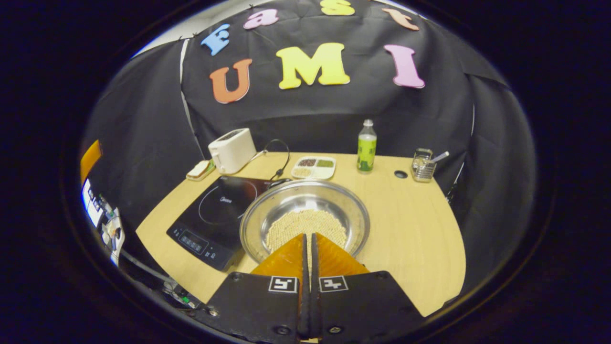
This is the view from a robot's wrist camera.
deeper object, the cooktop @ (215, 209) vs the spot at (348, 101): The spot at (348, 101)
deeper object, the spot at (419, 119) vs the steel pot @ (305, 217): The spot at (419, 119)
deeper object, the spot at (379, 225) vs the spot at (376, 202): The spot at (376, 202)
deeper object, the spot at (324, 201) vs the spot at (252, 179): The spot at (252, 179)
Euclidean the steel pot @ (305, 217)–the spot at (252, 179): 227 mm
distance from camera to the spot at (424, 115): 543 mm
